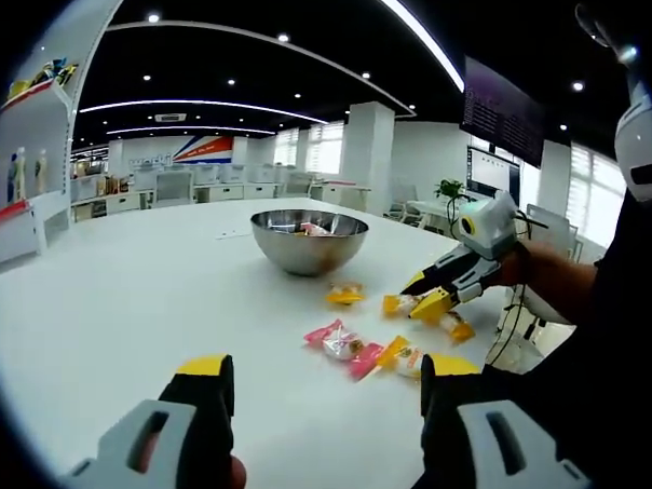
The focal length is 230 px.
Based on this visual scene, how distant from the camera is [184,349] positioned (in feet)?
0.60

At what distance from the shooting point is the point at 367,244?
0.60 metres

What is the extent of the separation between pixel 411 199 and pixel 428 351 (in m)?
2.96

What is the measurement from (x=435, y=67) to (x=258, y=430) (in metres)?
3.92

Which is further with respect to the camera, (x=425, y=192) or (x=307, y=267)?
(x=425, y=192)

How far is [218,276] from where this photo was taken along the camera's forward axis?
34.2cm

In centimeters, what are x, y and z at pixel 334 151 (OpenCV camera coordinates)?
(20.7, -241.4, 559.3)

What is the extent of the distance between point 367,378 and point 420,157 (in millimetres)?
5318

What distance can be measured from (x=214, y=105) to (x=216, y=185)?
4.08 meters

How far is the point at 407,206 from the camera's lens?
2614mm

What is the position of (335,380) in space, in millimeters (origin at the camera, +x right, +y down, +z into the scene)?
(8, 123, 181)

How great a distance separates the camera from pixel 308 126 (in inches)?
230.59

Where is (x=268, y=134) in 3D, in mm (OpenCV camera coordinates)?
(-1718, -3278, 6079)

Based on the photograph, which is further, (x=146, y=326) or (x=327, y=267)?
(x=327, y=267)

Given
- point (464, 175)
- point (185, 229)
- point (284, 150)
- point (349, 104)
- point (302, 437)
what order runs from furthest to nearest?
point (284, 150) → point (349, 104) → point (464, 175) → point (185, 229) → point (302, 437)

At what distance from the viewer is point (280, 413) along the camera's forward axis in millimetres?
139

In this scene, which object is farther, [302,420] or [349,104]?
[349,104]

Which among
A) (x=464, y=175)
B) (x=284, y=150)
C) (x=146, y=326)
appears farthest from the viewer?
(x=284, y=150)

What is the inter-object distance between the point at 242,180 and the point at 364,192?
225.9 centimetres

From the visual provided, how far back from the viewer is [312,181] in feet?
9.75

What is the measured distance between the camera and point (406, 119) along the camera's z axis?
4658mm

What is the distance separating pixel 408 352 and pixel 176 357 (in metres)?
0.23

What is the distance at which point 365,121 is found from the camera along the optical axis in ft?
13.28
